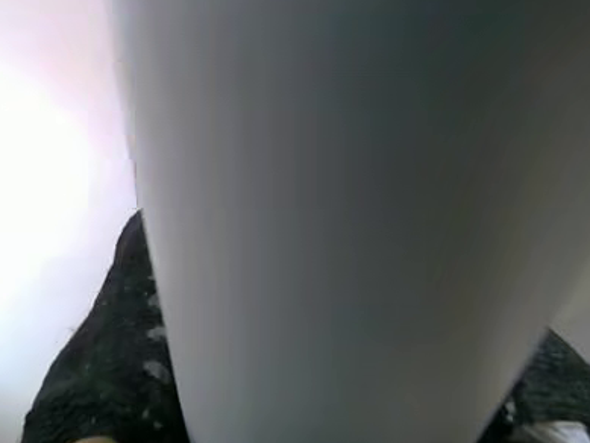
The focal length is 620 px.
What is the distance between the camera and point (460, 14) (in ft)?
0.143

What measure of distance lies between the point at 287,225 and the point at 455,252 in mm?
14

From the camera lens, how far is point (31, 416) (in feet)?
0.197

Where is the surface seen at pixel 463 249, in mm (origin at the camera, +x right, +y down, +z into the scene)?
(14, 2, 54)

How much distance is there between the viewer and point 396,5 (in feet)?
0.142

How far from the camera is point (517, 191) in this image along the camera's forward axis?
0.173 feet

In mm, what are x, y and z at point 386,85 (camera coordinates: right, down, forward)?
(7, -10, 45)

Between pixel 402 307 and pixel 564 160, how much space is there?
0.060 feet

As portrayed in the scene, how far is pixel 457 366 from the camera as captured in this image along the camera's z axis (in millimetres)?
65

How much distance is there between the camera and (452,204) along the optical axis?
5.1 cm

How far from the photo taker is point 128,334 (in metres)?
0.062

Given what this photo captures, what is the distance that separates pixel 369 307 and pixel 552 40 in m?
0.026

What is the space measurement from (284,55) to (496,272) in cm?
2.8

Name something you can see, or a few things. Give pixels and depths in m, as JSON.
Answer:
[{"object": "leg", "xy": [355, 169], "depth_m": 0.048}]

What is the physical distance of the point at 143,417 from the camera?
0.191 ft
